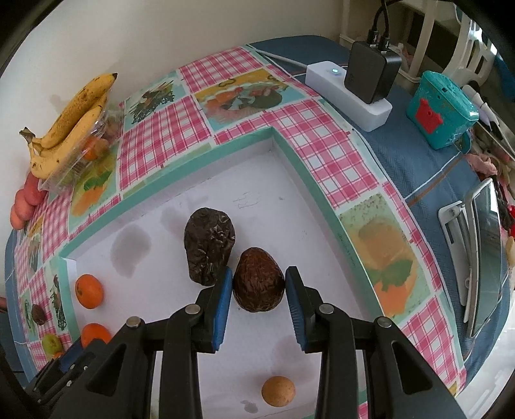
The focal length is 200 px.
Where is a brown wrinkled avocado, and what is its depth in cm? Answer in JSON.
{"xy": [259, 274], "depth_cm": 11.8}
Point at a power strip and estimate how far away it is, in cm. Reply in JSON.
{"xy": [348, 93], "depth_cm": 16.8}
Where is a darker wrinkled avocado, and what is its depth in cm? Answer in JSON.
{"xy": [209, 246], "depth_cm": 13.0}
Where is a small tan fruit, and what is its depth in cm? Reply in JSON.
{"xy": [278, 390], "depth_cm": 10.0}
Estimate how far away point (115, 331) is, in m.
0.14
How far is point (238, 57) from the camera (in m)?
0.25
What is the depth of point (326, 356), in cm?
5.1
